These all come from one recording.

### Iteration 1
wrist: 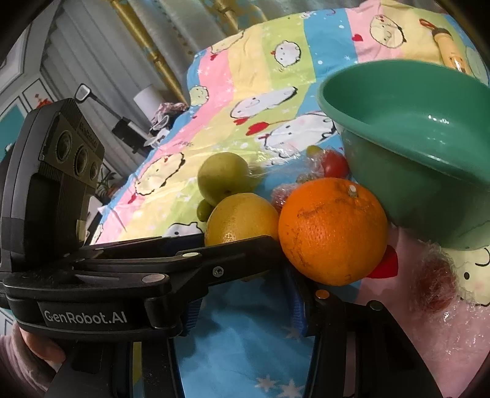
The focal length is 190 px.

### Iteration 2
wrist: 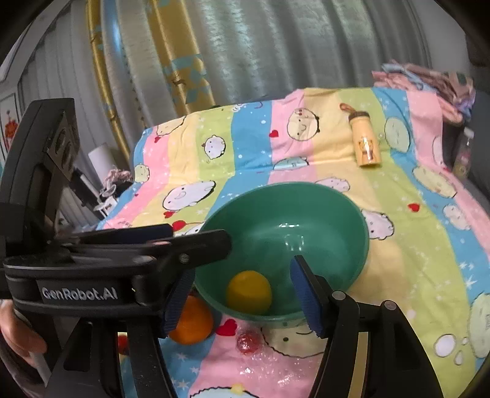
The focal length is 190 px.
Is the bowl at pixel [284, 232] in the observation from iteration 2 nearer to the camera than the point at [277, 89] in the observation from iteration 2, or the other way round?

bowl at pixel [284, 232] in the observation from iteration 2

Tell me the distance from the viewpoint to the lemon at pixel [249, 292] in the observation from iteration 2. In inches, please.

7.4

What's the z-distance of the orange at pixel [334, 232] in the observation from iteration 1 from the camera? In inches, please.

3.0

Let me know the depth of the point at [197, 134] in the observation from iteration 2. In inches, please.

22.5

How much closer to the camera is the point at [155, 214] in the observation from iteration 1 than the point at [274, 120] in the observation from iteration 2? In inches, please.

8.8

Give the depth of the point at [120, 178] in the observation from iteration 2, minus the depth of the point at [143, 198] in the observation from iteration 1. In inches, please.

17.2

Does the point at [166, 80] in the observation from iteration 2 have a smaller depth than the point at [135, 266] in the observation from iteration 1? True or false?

False

